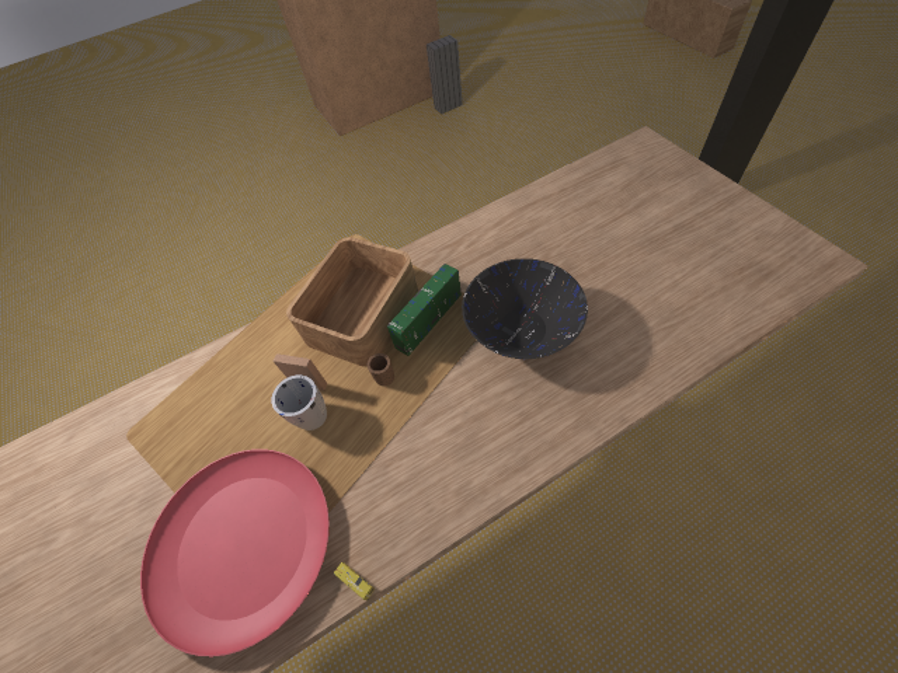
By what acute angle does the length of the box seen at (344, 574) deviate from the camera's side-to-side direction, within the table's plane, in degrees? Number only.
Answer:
35
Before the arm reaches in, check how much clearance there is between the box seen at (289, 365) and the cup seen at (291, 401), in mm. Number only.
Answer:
13
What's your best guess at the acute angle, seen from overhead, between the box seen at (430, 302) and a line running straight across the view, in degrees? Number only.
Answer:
54
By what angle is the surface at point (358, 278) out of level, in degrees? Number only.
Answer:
1
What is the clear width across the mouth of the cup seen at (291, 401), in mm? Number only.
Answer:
57
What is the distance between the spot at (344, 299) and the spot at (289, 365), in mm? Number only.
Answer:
198
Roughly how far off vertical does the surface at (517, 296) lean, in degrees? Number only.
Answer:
44
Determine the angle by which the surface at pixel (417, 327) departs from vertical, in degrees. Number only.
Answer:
1
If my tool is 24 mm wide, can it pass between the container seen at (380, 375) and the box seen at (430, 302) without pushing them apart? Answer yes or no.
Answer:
Yes.
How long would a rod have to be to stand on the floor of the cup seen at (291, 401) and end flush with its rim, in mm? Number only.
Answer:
76
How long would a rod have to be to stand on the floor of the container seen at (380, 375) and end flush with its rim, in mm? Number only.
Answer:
42
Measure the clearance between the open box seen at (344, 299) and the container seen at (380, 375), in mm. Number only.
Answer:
16
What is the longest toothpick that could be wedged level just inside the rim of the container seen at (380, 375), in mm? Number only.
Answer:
28
